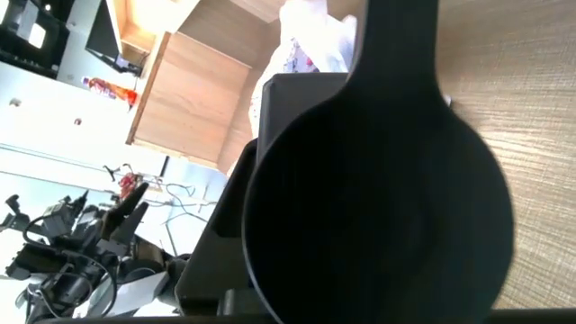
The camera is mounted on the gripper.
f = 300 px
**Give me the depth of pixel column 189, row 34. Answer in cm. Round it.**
79 centimetres.

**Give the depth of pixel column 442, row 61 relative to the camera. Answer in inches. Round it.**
13 inches.

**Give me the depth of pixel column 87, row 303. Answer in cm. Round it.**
48 centimetres.

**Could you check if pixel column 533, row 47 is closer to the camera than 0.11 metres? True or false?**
False.

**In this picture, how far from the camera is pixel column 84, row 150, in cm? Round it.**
413 centimetres.

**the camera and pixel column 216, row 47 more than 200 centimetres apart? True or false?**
False.

